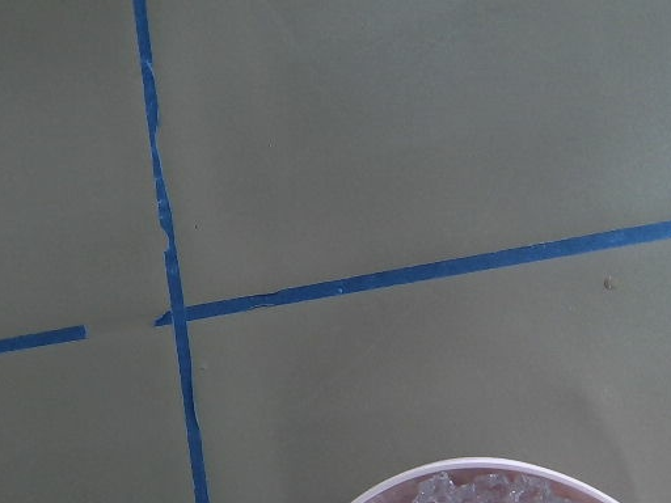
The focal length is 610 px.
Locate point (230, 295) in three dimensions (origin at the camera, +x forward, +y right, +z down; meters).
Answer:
(0.406, -0.071, 0.030)

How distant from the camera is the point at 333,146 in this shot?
400 mm

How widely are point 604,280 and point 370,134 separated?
0.17 m

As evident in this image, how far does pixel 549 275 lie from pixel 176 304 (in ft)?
0.80

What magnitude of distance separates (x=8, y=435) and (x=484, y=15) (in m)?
0.44

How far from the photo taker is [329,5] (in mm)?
408

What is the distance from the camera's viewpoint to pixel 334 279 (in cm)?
39.2

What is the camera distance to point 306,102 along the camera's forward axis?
406 millimetres

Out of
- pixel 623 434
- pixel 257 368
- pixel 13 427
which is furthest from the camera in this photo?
pixel 13 427

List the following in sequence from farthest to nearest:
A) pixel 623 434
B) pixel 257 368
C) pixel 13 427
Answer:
pixel 13 427 → pixel 257 368 → pixel 623 434

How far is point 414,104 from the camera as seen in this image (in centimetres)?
39.1

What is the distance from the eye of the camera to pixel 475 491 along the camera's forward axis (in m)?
0.33

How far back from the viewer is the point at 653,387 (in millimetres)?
347

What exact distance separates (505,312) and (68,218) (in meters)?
0.31

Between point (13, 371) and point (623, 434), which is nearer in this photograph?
point (623, 434)

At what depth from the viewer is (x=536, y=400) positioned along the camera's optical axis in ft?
1.18

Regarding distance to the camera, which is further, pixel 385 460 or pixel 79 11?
pixel 79 11

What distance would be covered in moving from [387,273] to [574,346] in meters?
0.12

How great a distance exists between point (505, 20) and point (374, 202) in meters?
0.14

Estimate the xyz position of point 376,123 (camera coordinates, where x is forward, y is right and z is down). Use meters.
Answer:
(0.395, 0.027, -0.083)

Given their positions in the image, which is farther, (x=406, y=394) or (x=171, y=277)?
(x=171, y=277)

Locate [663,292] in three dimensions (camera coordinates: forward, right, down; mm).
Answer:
(351, 190, 24)

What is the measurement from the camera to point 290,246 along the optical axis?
15.75 inches
